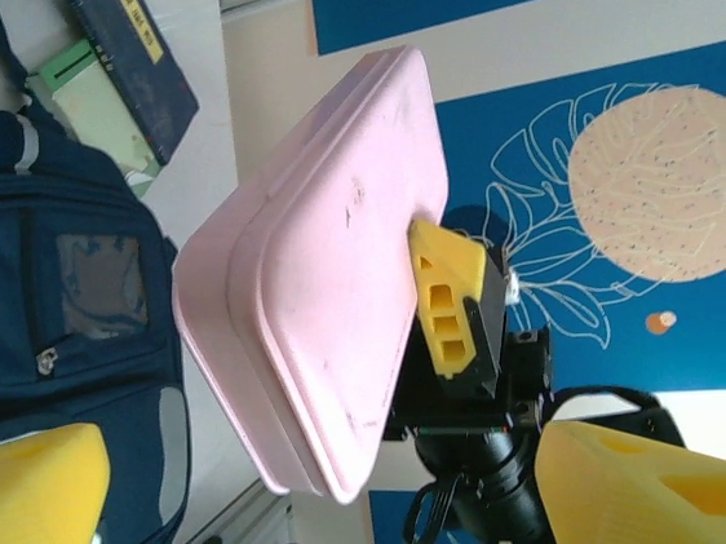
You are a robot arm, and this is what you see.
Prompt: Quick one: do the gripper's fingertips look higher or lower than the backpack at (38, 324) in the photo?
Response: lower

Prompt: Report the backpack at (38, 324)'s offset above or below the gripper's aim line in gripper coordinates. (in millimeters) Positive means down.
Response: 105

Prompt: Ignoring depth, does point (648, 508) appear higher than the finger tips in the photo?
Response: no

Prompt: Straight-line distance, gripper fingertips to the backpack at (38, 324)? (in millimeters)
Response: 278

